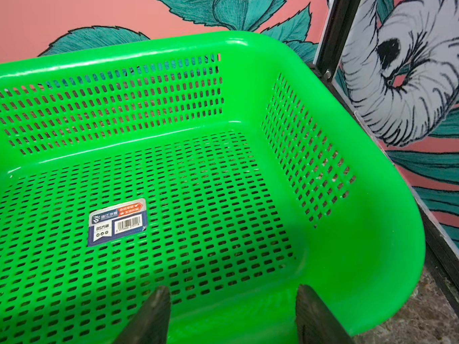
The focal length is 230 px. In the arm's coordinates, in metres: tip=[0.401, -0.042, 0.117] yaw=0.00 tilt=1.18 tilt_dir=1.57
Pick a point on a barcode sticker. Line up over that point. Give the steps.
Barcode sticker: at (118, 221)
Going straight down, the gripper lands at: (233, 330)
Error right in the image: about -0.109 m
Error up in the image: about 0.080 m
Image right, in the arm's axes = (cos(yaw), sin(yaw)) = (cos(0.00), sin(0.00)) = (1.000, 0.000)
Image up, in the arm's axes = (-sin(yaw), cos(yaw)) = (0.000, 1.000)
Move = error right * image right + error up * image up = -0.109 * (1.000, 0.000) + 0.080 * (0.000, 1.000) = (-0.109, 0.080) m
New position = tip + move = (0.401, -0.042) + (-0.109, 0.080) = (0.292, 0.038) m
Length of the move = sqrt((-0.109)^2 + 0.080^2) = 0.135 m
Lined up before the move (within 0.02 m)? 0.135 >= 0.02, so no
